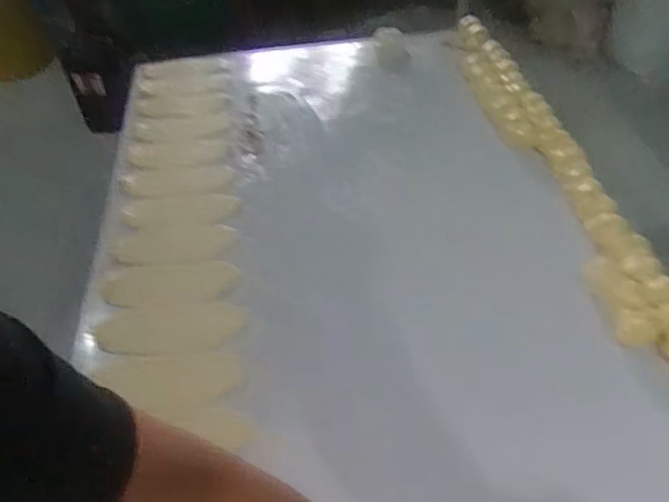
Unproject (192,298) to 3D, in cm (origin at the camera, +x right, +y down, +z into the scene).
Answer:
(-19.5, 6.5, 76.8)

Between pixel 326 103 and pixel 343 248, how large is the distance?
40.7 cm

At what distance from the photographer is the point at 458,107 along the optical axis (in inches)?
40.71

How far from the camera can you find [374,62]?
4.118 feet

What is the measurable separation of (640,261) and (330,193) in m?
0.46

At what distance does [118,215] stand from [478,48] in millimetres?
823

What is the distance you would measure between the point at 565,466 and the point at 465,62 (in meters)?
0.81

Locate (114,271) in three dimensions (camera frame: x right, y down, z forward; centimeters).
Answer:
(-31.8, 2.9, 81.1)

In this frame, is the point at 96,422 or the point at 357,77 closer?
the point at 96,422

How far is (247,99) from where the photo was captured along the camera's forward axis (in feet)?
3.74

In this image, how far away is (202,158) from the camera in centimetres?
101.0

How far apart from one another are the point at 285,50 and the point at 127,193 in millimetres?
493

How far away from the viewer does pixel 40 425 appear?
0.32 m

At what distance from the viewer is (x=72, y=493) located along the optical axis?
1.061 feet

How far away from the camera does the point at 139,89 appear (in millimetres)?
1179

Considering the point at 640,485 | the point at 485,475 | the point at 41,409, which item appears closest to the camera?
the point at 41,409

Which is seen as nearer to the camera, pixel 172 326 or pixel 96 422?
pixel 96 422

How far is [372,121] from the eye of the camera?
103.9cm

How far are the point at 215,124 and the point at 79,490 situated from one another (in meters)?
0.85

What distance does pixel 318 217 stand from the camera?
2.895ft

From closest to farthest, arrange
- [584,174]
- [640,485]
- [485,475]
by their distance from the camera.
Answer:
[640,485] < [485,475] < [584,174]

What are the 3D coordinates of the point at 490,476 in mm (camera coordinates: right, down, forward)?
(182, 264, 658)
